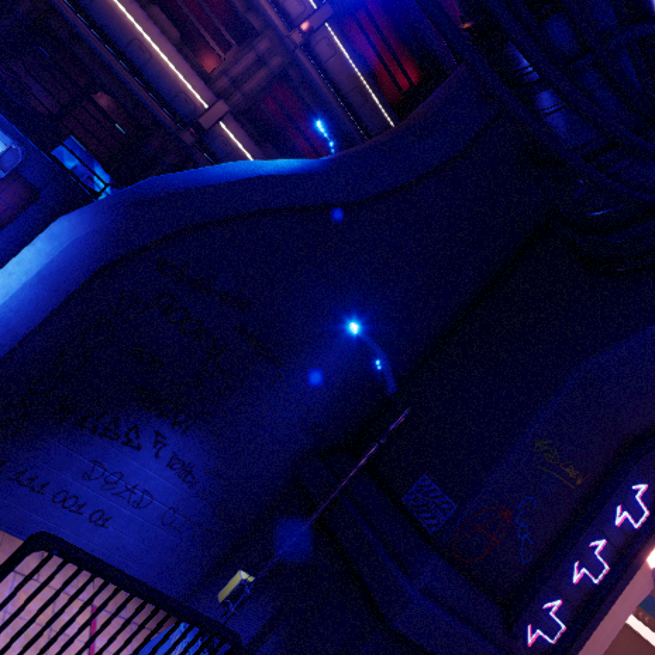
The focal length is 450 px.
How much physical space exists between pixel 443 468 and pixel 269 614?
3.74 m

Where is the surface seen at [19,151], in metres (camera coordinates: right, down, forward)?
(-4.92, -2.83, 6.95)

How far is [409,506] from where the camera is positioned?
8040 mm

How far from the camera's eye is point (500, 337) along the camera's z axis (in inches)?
357

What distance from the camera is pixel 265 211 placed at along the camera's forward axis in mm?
7635

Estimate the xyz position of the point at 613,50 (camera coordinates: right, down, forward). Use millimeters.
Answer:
(3767, -3666, 5600)

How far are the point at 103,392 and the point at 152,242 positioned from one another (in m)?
2.56

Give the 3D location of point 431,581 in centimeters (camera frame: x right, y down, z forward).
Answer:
(153, 368, 703)

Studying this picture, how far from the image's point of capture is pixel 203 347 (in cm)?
792

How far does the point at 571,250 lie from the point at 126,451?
9436 millimetres

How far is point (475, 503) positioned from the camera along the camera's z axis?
7443 mm

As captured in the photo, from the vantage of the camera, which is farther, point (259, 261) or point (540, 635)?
point (540, 635)

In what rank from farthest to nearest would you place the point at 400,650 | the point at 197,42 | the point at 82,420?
1. the point at 197,42
2. the point at 82,420
3. the point at 400,650

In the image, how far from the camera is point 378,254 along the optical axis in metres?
8.80

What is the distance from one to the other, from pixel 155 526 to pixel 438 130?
8996mm

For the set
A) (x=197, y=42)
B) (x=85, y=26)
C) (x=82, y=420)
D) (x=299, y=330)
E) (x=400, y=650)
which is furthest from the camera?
(x=197, y=42)

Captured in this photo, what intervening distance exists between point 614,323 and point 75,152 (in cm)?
1028

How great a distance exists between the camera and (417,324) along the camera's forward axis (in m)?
9.71

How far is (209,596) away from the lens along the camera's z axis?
9.05 m

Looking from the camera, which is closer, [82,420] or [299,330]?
[82,420]

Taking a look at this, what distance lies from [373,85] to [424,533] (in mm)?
13601

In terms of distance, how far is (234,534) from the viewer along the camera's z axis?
9339 mm

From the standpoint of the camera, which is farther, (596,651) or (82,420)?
(596,651)
